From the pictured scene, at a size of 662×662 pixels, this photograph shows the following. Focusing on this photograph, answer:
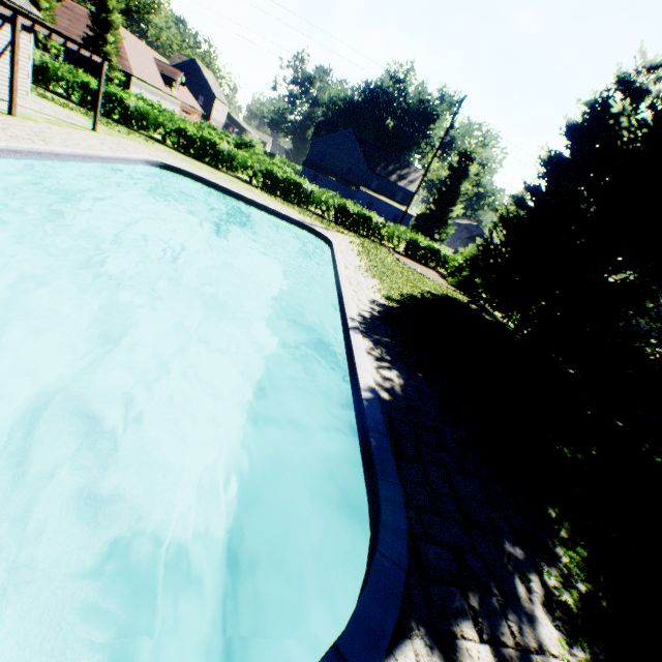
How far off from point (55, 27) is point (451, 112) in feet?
201

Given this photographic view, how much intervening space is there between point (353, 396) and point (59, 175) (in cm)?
1237

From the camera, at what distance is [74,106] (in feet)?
69.3

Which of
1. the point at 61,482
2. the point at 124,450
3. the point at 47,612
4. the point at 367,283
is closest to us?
the point at 47,612

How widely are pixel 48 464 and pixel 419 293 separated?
1391 centimetres

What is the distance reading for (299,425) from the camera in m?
7.61

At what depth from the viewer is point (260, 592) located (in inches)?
168

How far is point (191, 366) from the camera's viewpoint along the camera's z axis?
310 inches

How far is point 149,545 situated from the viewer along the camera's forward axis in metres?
4.21

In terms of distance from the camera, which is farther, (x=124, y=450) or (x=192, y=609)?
(x=124, y=450)

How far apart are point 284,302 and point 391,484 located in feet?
38.7

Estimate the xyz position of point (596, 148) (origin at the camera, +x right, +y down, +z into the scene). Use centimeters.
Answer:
(1064, -732, 1327)

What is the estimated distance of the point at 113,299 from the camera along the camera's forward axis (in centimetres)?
905

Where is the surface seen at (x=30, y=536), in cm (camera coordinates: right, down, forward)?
(-344, 235, 379)

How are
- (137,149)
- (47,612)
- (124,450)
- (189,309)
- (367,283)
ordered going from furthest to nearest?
(137,149)
(367,283)
(189,309)
(124,450)
(47,612)

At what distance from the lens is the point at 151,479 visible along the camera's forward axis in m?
4.99

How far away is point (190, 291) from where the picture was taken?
11.7m

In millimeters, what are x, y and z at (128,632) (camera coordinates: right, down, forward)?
(-2097, 3126, 3432)

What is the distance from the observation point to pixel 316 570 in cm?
474

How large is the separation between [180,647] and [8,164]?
39.5ft

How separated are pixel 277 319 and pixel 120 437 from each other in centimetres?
786

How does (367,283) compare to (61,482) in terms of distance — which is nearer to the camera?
(61,482)

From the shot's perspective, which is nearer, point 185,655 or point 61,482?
point 185,655
